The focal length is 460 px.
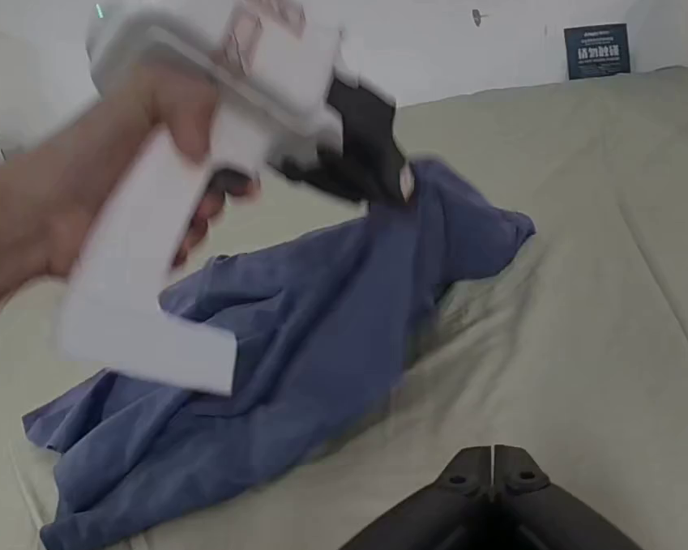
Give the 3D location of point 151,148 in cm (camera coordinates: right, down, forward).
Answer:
(-7.1, -4.3, 15.6)

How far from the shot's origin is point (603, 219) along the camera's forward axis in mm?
419

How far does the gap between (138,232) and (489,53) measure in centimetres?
113.9

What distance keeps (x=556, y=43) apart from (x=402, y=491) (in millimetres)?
1144

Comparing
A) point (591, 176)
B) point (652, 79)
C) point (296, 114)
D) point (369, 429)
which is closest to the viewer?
point (296, 114)

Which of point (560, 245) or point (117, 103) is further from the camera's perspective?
point (560, 245)

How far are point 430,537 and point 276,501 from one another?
257mm

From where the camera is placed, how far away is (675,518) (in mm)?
182

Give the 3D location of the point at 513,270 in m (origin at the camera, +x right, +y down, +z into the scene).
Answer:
(0.155, -0.003, 0.404)

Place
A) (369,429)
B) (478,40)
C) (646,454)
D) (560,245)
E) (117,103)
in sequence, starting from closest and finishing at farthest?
(117,103) < (646,454) < (369,429) < (560,245) < (478,40)

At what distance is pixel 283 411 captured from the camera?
336mm

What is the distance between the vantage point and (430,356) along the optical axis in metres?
0.358

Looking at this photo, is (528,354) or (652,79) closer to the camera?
(528,354)

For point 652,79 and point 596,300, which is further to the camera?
point 652,79

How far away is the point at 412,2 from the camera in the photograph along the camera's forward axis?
101.9 cm

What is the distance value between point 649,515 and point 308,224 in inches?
20.50

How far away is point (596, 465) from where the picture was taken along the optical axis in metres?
0.232

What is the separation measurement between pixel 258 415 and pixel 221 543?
0.099 meters

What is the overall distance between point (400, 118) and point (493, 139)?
0.334 meters

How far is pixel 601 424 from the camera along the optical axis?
0.825ft

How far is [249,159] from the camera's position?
0.604 ft

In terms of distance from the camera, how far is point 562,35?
0.980 m

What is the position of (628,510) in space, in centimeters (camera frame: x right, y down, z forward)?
(14.8, 13.7, 20.0)
